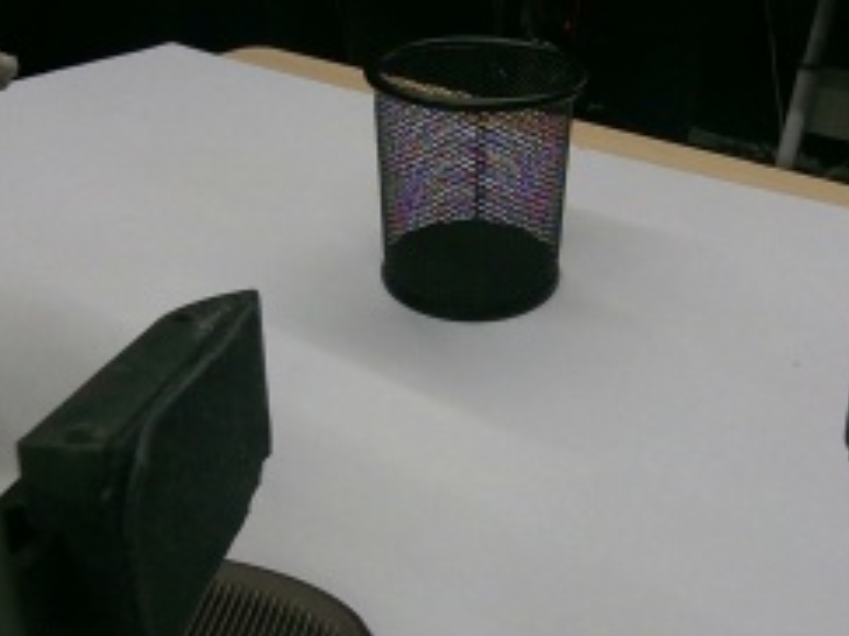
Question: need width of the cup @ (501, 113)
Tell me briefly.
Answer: The cup @ (501, 113) is approximately 7.4 cm in width.

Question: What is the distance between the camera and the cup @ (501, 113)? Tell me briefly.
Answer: Along the camera's viewing axis, the cup @ (501, 113) is 27.6 cm out.

